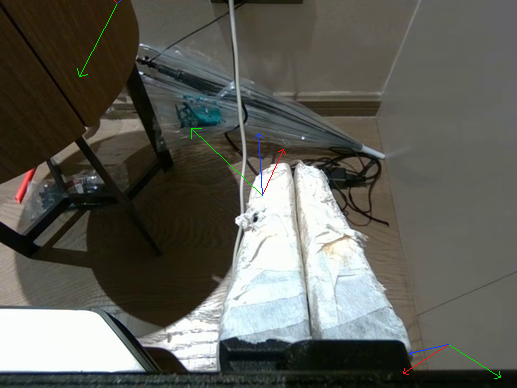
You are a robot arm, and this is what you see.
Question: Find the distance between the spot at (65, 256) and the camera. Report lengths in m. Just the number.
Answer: 0.741

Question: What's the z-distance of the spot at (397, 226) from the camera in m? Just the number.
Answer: 0.703

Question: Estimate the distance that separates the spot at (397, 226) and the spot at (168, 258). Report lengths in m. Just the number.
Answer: 0.484

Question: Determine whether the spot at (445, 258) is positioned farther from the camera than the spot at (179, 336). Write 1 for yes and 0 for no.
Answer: 0

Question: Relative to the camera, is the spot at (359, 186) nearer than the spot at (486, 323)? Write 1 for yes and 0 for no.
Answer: 0

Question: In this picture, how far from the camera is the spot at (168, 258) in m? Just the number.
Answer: 0.743

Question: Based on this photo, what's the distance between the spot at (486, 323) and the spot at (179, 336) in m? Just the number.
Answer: 0.516

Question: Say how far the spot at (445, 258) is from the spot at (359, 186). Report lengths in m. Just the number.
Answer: 0.272

